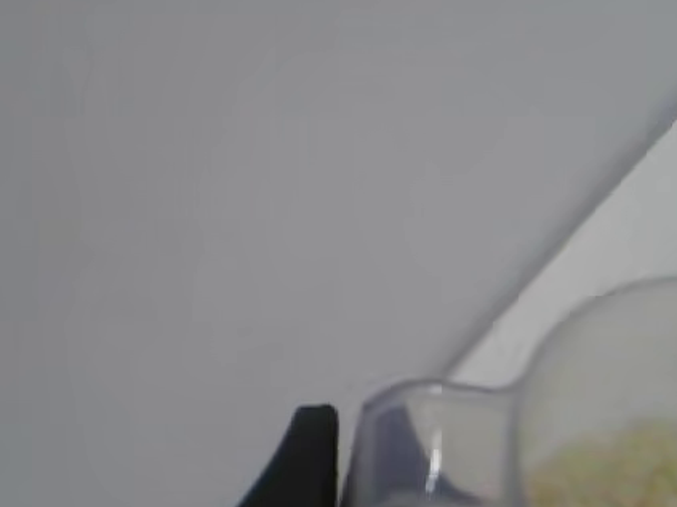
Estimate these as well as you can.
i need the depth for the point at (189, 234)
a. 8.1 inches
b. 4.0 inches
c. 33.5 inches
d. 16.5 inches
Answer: d. 16.5 inches
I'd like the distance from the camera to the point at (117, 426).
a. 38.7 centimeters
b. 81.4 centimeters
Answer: a. 38.7 centimeters
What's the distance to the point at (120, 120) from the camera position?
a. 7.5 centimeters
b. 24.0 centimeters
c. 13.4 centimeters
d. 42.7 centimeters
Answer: d. 42.7 centimeters
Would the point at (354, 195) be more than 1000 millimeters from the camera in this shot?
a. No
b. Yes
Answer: a. No
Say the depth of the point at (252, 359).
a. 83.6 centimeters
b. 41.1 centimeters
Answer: b. 41.1 centimeters
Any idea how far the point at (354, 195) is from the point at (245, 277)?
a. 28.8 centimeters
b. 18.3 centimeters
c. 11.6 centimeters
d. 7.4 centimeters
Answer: d. 7.4 centimeters
